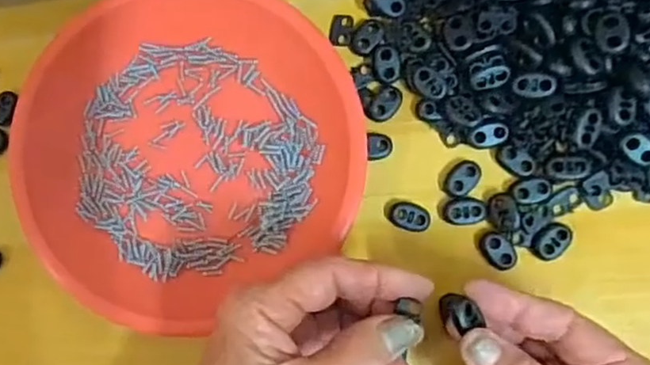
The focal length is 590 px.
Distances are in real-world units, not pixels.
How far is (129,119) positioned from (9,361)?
0.165 meters

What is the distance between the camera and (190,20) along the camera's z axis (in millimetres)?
334

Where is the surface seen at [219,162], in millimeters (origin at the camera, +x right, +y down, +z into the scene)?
(-62, -11, 339)

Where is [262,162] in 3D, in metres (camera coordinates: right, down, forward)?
(-0.037, -0.011, 0.340)

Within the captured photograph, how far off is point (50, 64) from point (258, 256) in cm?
16.3

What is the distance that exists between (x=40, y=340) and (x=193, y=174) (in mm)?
140

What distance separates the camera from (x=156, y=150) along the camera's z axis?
13.32 inches

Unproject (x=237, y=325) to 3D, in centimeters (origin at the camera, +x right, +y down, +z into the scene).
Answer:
(-3.8, 6.1, 25.2)

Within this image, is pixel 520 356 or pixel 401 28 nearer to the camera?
pixel 520 356

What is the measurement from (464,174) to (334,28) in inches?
4.31

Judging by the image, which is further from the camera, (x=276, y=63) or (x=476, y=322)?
(x=276, y=63)

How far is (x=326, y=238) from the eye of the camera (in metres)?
0.323

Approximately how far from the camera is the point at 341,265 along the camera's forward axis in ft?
0.893

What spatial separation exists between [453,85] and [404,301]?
12.5cm

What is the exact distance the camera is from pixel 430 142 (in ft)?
1.150

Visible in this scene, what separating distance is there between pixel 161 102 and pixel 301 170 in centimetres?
9.2

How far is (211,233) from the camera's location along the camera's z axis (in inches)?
13.33

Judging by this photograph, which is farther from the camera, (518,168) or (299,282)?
(518,168)

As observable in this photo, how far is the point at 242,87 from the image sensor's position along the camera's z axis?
34.3cm

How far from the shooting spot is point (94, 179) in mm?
332

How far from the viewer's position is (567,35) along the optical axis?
0.337 m
